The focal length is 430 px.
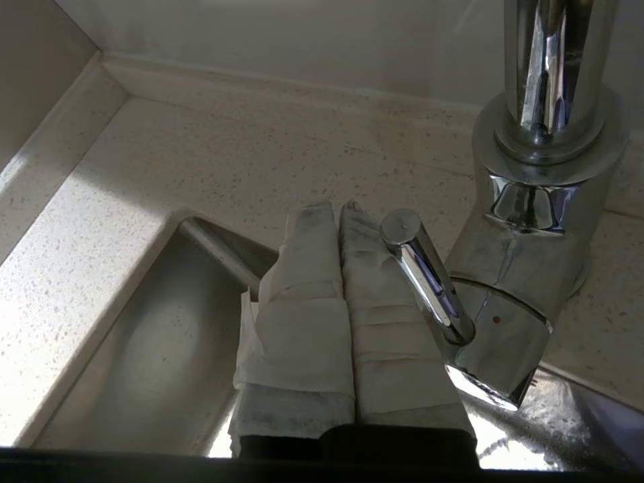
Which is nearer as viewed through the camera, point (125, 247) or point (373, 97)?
point (373, 97)

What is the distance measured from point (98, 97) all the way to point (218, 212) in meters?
0.190

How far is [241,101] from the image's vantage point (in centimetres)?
29.5

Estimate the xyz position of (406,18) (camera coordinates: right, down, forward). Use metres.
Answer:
(0.034, -0.090, 0.178)

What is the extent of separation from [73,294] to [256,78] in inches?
8.10

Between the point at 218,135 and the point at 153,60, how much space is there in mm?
82

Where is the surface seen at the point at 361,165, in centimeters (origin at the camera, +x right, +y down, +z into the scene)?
(2.3, -4.6, 26.3)

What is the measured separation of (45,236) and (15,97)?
0.119m

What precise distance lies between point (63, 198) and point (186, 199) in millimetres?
140

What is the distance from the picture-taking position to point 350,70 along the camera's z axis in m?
0.220

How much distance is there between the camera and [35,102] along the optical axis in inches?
14.08

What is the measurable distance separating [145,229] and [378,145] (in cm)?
17.8

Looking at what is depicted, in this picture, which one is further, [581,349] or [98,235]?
[98,235]

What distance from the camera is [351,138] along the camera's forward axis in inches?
10.35

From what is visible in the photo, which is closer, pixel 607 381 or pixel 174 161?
pixel 607 381

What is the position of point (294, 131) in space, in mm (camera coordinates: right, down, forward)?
(-19, -74, 290)

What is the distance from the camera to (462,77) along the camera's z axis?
189mm

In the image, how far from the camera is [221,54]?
271 millimetres

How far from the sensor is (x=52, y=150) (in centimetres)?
36.9

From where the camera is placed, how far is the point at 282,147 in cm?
29.3

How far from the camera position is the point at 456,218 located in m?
0.233
